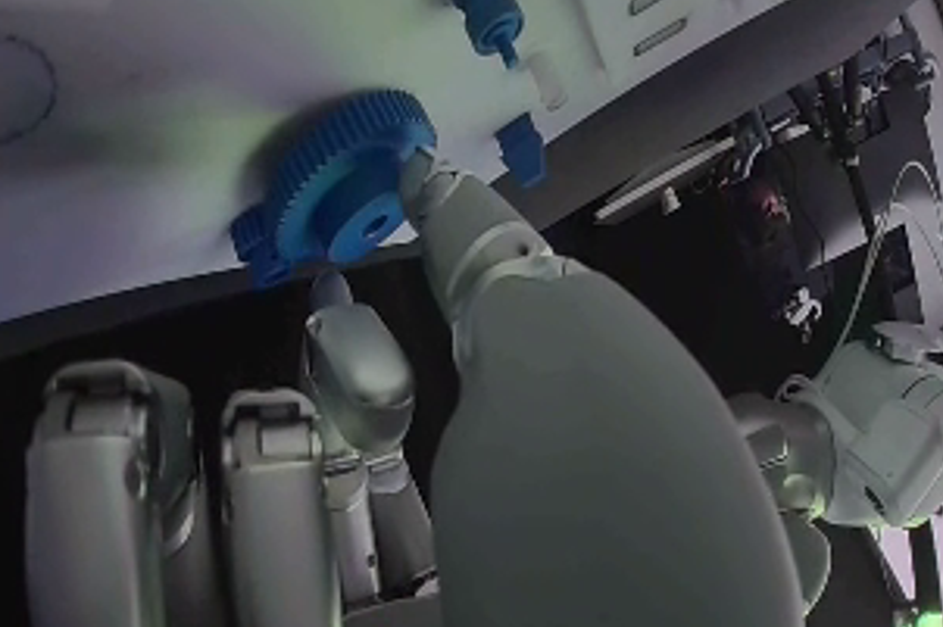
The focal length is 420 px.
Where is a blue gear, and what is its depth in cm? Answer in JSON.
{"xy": [332, 194], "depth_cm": 12.7}
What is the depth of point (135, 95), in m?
0.07
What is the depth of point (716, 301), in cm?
204.1
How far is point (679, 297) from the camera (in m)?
2.13
